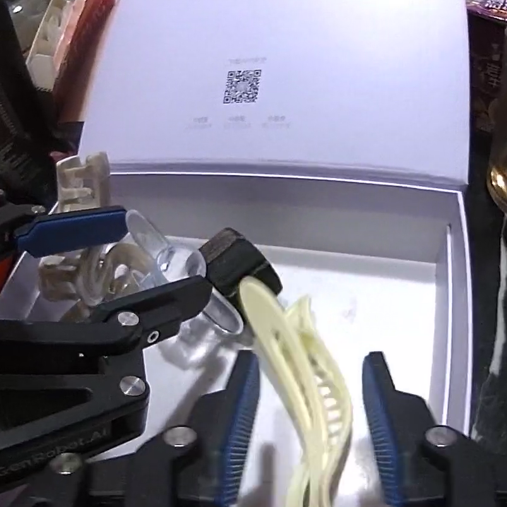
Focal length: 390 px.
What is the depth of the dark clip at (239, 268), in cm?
17.8
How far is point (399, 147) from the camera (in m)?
0.167
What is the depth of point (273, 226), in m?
0.208
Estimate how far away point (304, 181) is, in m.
0.178
